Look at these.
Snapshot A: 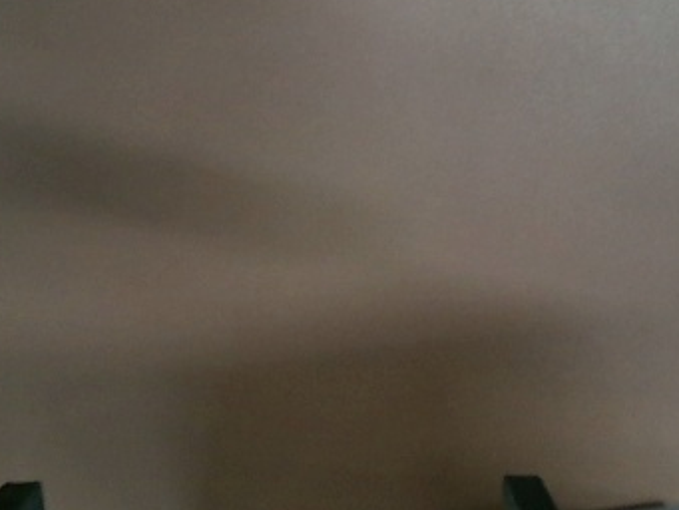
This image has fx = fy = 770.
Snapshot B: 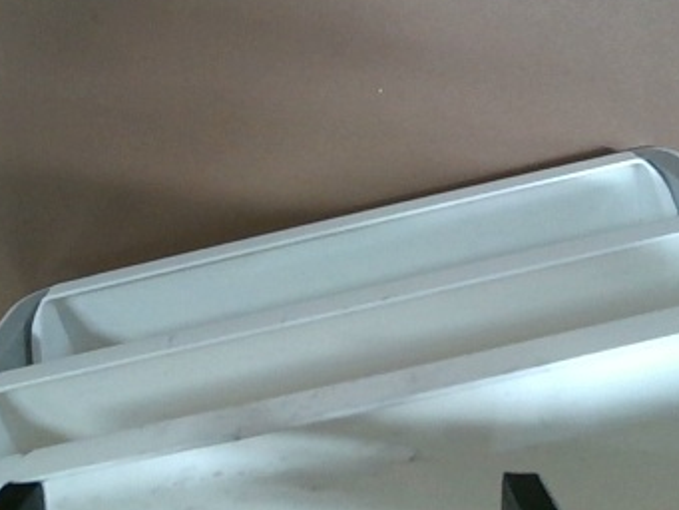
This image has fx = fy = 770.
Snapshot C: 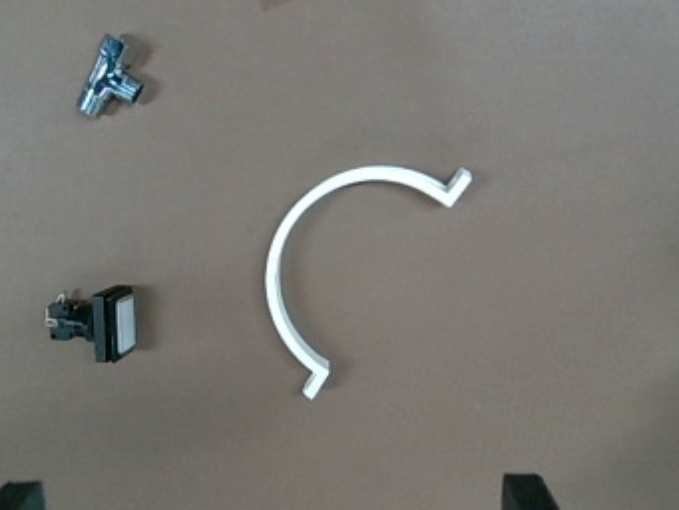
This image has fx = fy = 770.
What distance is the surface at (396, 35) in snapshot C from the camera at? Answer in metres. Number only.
0.533
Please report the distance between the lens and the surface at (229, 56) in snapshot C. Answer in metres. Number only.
0.539
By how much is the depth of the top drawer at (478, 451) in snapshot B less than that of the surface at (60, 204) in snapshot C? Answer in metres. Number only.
0.374
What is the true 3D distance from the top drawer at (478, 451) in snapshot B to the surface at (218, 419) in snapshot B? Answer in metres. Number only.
0.063
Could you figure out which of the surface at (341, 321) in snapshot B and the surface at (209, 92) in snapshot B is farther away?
surface at (209, 92) in snapshot B
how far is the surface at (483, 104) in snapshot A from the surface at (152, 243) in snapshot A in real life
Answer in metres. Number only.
0.164
